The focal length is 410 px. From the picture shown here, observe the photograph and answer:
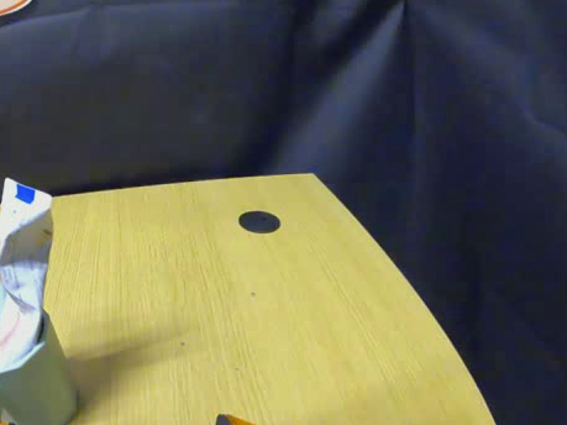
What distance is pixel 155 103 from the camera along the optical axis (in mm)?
448

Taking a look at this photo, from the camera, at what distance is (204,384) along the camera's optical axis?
0.246 meters

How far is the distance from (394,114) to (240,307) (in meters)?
0.435

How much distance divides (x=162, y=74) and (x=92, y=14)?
0.117 metres

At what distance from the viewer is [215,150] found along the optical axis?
0.518 metres

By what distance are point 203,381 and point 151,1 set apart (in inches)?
17.15

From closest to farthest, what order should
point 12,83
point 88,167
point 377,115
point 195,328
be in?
point 195,328, point 12,83, point 88,167, point 377,115

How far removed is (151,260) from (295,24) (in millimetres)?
384

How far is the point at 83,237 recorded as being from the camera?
0.379 metres

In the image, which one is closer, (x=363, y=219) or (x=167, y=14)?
(x=167, y=14)

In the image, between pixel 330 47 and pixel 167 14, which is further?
pixel 330 47

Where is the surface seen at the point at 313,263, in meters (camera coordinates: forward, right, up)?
(0.384, 0.030, -0.054)

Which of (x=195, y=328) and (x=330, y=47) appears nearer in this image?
(x=195, y=328)

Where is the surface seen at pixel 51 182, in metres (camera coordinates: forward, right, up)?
(0.454, -0.299, 0.053)

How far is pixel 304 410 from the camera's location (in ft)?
0.778

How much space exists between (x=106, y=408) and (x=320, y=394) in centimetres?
14.9

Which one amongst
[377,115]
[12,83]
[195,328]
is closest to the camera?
[195,328]

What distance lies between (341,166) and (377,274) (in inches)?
10.37

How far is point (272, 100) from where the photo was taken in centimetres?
51.6

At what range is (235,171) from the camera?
1.811 ft

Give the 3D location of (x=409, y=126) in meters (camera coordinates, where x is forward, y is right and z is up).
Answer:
(0.612, 0.217, 0.156)

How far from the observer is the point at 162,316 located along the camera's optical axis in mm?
298

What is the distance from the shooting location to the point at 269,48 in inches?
18.61
